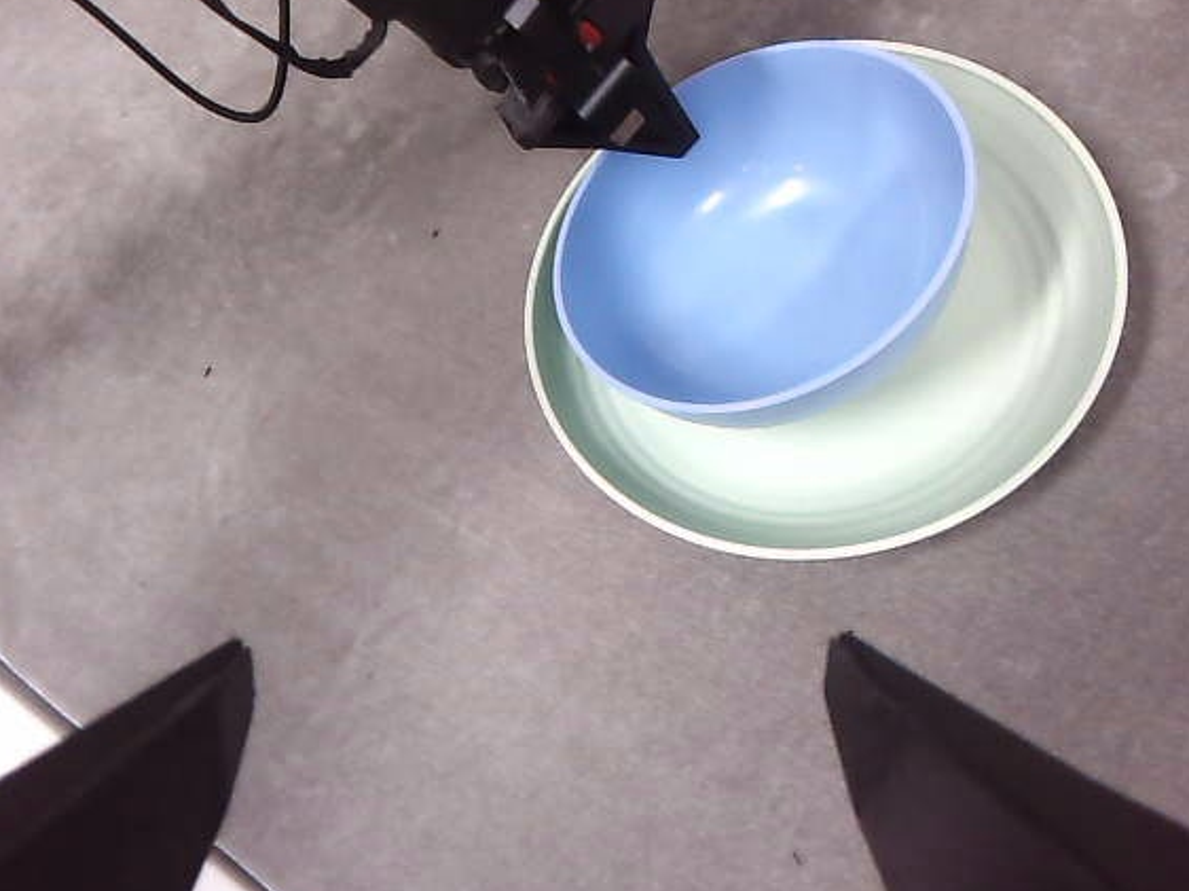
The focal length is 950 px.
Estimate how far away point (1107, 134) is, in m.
0.342
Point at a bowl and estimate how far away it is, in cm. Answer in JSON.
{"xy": [766, 231], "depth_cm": 36.3}
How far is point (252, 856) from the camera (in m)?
0.350
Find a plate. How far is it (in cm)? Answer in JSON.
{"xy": [1031, 358], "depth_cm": 31.6}
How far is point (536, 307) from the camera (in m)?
0.362
